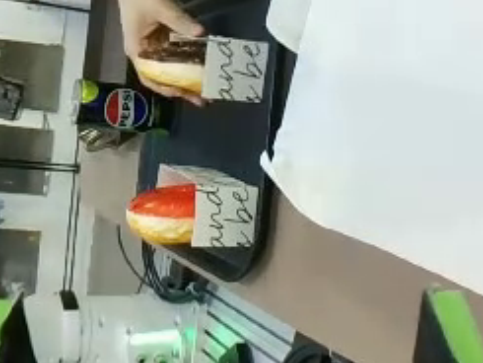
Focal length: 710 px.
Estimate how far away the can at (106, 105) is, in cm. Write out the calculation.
Real size ≈ 10.1 cm
Endpoints: (75, 102), (162, 111)
Size in the image = √((162 − 75)² + (111 − 102)²) = 87 px
Distance = focal length × real size ÷ size in the image = 710 × 10.1 ÷ 87 = 82.4 cm
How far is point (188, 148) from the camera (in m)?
0.74
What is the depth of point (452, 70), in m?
0.36
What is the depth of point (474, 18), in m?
0.35
